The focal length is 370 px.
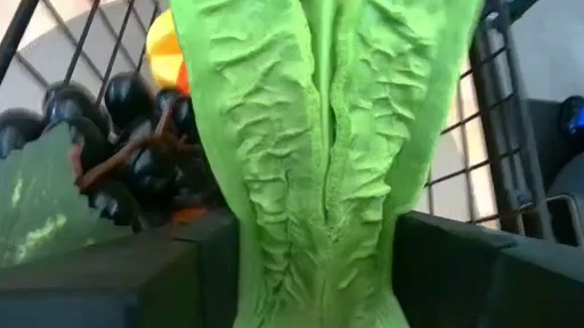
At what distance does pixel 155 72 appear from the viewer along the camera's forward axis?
0.744ft

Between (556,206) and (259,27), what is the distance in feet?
0.912

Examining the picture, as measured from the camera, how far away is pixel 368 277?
94mm

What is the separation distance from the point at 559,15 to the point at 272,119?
5.609 ft

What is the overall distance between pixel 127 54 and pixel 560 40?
5.008ft

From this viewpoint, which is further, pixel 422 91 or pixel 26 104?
pixel 26 104

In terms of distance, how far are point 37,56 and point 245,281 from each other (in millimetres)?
280

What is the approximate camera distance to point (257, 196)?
0.085 metres

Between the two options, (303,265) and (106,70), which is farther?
(106,70)

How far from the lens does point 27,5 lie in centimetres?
14.2

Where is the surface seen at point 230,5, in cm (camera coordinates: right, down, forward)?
(-1.2, -3.1, 7.2)

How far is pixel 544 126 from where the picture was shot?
0.590 meters

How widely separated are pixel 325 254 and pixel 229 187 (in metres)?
0.028

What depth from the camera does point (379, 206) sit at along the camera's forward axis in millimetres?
87

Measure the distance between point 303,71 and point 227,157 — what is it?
0.025m

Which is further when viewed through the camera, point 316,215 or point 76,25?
point 76,25

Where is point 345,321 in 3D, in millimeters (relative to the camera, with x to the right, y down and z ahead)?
(14, 41, 97)

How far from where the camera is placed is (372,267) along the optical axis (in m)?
0.094

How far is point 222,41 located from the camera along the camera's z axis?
75 millimetres

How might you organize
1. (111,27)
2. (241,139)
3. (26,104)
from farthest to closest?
(111,27), (26,104), (241,139)

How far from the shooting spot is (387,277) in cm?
9.5

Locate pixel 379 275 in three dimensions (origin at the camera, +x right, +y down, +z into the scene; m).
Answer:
(0.022, 0.028, 0.095)

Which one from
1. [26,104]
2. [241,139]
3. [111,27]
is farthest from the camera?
[111,27]
